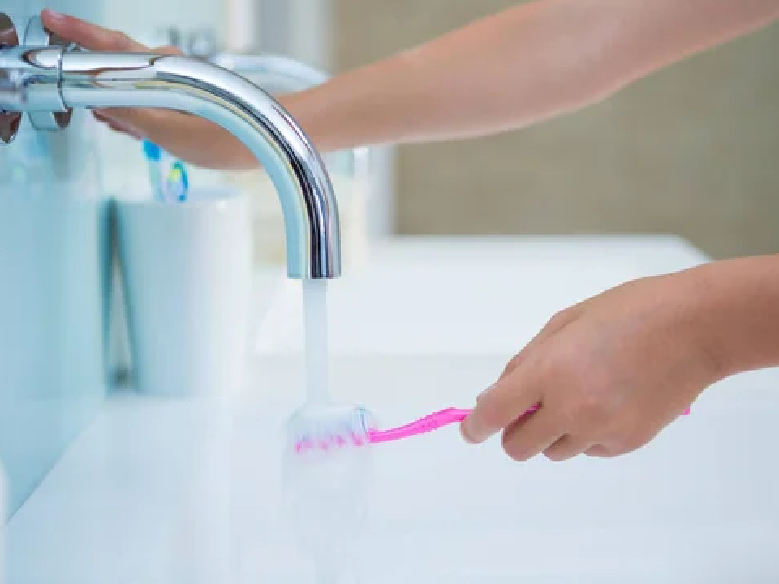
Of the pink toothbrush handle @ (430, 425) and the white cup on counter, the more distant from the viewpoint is the white cup on counter.
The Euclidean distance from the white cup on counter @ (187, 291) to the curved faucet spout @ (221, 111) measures 22.7 centimetres.
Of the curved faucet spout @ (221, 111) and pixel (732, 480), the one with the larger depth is pixel (732, 480).
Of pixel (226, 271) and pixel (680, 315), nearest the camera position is pixel (680, 315).
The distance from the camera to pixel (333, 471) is 70.3 centimetres.
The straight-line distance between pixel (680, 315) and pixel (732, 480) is 19.5 centimetres.
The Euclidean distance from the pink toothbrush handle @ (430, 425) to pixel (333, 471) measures 4.6 centimetres.
